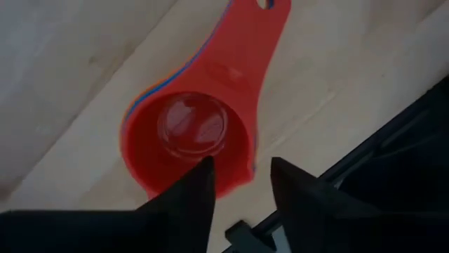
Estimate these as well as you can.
The red measuring cup: lateral and vertical shift needed to align the TCP? Answer in centimeters.
Approximately 3.3 centimeters left and 1.0 centimeters up.
